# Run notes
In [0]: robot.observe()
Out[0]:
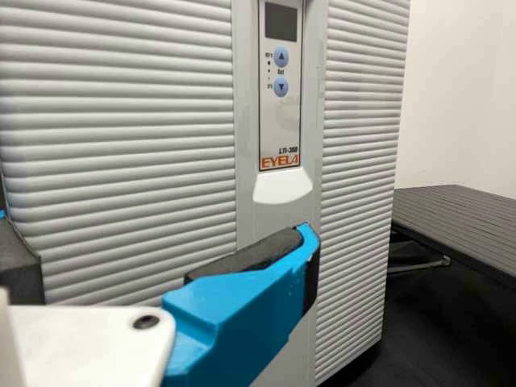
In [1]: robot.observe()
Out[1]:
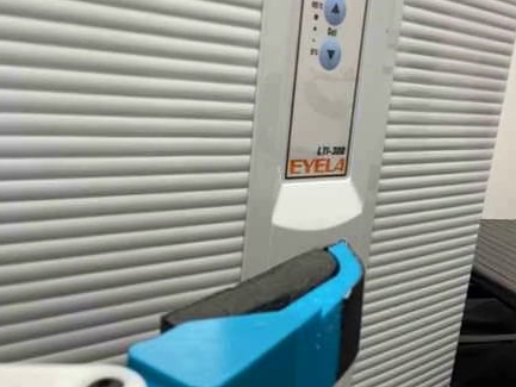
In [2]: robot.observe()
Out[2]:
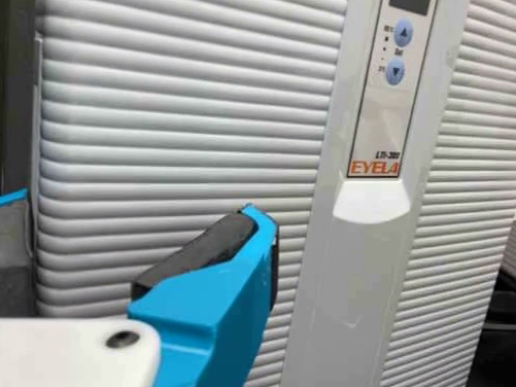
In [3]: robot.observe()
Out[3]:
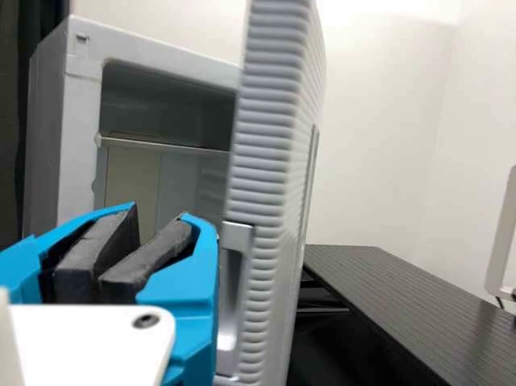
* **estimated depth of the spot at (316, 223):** 113.5cm
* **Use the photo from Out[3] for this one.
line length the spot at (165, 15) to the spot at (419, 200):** 96.5cm
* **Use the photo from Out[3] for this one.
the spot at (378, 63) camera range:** 112.4cm
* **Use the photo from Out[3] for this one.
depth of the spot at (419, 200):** 123.1cm
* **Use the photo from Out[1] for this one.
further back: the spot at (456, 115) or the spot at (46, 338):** the spot at (456, 115)
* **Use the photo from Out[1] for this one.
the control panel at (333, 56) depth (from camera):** 22.9cm
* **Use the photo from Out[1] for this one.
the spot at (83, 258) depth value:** 18.5cm
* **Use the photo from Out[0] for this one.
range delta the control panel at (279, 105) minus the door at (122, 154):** 5.5cm
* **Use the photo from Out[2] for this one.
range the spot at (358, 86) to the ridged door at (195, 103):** 8.2cm
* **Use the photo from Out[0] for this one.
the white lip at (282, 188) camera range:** 25.0cm
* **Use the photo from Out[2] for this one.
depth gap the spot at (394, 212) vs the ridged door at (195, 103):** 7.8cm
